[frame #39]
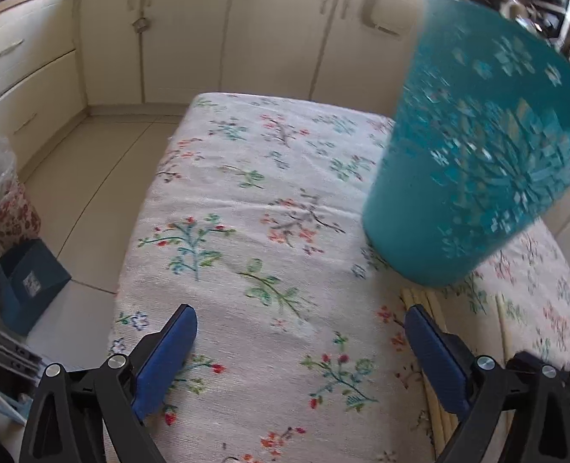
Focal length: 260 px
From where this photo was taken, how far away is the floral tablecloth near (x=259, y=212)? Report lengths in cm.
Roughly 17.3 centimeters from the viewpoint.
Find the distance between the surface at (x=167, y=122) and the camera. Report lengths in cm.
Close to 101.0 centimeters.
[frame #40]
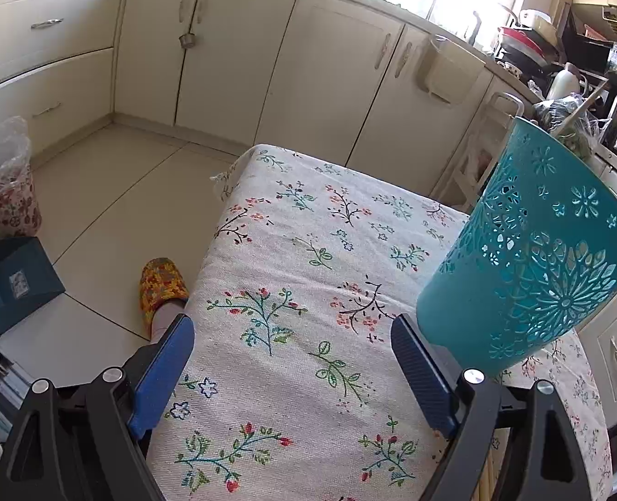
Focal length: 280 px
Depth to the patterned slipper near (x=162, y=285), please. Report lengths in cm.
Approximately 51.3 centimeters.
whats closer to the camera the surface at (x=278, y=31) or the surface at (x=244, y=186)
The surface at (x=244, y=186).
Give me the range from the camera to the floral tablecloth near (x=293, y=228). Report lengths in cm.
I'd estimate 22.4 centimeters.
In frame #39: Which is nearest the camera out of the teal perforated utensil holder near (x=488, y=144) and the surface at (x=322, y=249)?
Should be the teal perforated utensil holder near (x=488, y=144).
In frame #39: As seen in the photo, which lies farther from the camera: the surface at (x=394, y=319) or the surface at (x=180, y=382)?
The surface at (x=394, y=319) sits farther back.
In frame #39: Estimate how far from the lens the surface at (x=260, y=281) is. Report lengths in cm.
Maybe 14.2 centimeters.
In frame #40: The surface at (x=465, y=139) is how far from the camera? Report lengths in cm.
Its depth is about 89.6 centimeters.
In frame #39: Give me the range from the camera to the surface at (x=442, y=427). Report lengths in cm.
9.4 centimeters or so.
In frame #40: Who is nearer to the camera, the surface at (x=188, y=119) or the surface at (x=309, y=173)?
The surface at (x=309, y=173).
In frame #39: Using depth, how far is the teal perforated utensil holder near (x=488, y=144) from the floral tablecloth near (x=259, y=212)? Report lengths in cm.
About 14.0 centimeters, straight-line.
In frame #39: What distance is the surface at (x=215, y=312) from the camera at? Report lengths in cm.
Looks like 12.5 centimeters.
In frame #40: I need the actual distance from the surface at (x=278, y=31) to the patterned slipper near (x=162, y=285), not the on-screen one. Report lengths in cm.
87.4 centimeters
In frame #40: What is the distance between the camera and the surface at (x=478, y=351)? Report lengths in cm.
15.4 centimeters from the camera.
